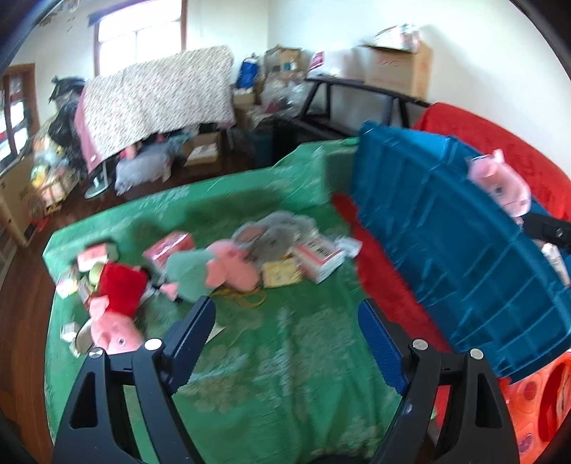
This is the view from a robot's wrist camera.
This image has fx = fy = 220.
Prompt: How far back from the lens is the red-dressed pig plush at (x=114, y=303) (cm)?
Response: 30.4 cm

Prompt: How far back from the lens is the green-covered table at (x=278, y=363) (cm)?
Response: 32.9 cm

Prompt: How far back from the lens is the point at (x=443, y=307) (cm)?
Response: 29.4 cm

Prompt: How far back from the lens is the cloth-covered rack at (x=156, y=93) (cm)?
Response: 126.8 cm

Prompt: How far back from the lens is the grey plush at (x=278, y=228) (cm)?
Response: 44.3 cm

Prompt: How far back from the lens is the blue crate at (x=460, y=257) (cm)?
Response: 25.1 cm

